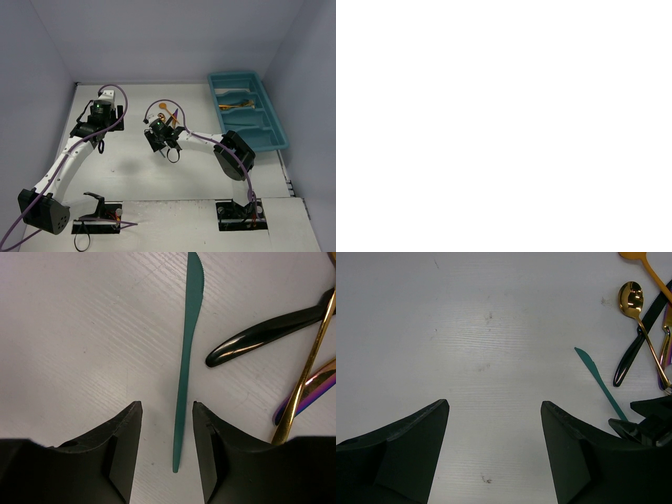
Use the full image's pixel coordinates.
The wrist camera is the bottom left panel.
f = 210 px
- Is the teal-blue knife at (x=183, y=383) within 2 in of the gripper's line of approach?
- Yes
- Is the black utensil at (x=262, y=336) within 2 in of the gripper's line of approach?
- No
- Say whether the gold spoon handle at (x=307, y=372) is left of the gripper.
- No
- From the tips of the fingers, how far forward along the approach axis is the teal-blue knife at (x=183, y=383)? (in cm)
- 2.9 cm more.
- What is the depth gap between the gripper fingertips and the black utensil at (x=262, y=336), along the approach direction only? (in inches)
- 1.9 in ahead.
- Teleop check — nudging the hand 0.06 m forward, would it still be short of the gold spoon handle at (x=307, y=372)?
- No
